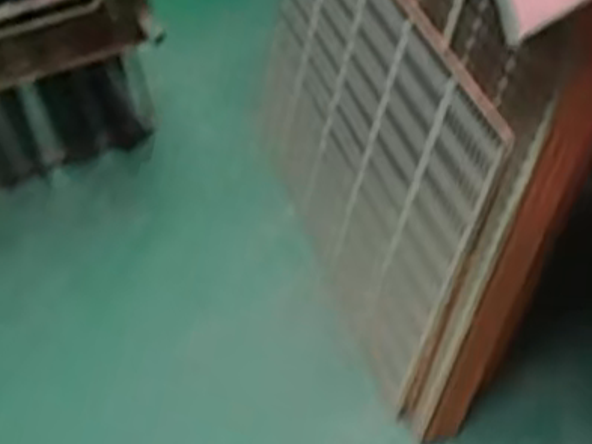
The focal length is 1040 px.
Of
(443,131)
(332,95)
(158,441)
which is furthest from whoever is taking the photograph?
(332,95)

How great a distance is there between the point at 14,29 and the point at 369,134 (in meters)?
0.37

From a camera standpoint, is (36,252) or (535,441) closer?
(535,441)

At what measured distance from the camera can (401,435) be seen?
0.88m

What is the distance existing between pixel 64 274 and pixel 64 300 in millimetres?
28

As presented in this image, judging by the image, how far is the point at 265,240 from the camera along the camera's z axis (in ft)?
3.59

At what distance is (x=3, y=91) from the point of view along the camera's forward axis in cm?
111.3

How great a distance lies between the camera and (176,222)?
3.622ft

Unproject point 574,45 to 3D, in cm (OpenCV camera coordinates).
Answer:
(18.0, -11.4, 65.8)

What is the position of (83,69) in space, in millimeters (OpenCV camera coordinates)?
(-219, -159, 1129)

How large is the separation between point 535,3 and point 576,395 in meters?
0.32

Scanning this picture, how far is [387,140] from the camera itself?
0.92 m

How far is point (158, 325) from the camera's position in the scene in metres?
1.00

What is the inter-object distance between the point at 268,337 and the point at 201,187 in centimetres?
27.8

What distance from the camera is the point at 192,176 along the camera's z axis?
1196 mm

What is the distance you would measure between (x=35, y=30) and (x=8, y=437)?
39.6 cm

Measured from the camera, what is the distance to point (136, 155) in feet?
3.95

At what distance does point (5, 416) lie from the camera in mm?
959

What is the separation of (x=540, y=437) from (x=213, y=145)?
569 mm

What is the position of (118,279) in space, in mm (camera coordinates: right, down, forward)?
(-172, 56, 1046)

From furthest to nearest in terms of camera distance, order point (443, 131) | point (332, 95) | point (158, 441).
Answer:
point (332, 95) → point (158, 441) → point (443, 131)

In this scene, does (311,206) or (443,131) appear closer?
(443,131)

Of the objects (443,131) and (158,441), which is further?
(158,441)
